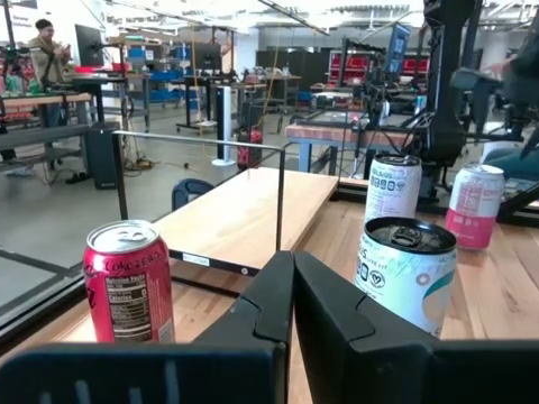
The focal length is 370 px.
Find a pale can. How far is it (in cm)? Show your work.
Pixel: (407, 253)
Endpoints: (357, 263), (451, 283)
Size in pixels = √((451 - 357)² + (283 - 263)²) = 96 px
Actual size ≈ 5.5 cm
Distance from the camera = focal length × actual size / size in pixels = 370 × 5.5 / 96 = 21.2 cm
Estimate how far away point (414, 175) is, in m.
0.411
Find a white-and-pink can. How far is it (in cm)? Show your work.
Pixel: (476, 196)
Endpoints: (466, 248), (483, 165)
Size in pixels = √((483 - 466)² + (248 - 165)²) = 85 px
Actual size ≈ 12.9 cm
Distance from the camera = focal length × actual size / size in pixels = 370 × 12.9 / 85 = 56.2 cm
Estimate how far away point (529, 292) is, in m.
0.450
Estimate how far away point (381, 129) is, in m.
1.498
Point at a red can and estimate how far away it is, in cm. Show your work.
Pixel: (127, 267)
Endpoints: (85, 286), (170, 279)
Size in pixels = √((170 - 85)² + (286 - 279)²) = 85 px
Actual size ≈ 6.2 cm
Distance from the camera = focal length × actual size / size in pixels = 370 × 6.2 / 85 = 27.0 cm
